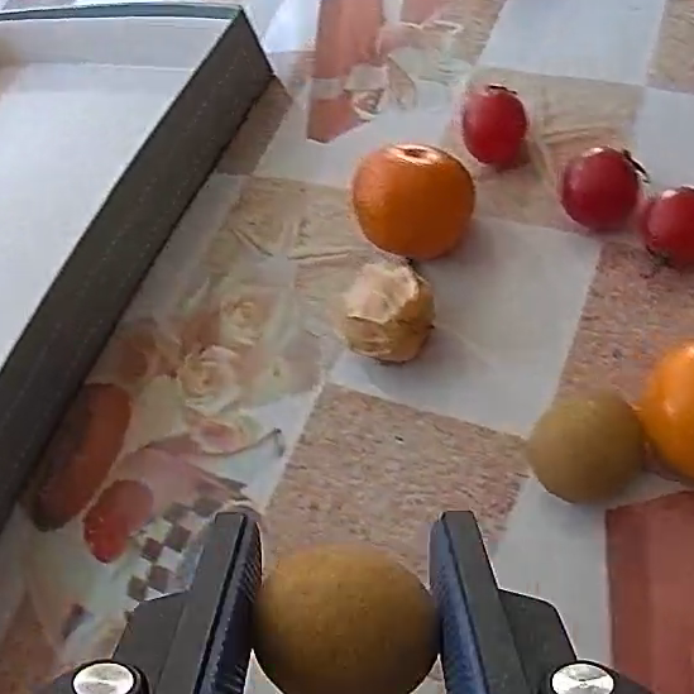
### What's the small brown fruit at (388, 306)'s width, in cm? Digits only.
2.5

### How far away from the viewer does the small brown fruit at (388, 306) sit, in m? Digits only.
0.202

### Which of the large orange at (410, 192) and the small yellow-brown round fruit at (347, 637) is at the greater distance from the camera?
large orange

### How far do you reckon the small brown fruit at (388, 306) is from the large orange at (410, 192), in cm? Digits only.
3.3

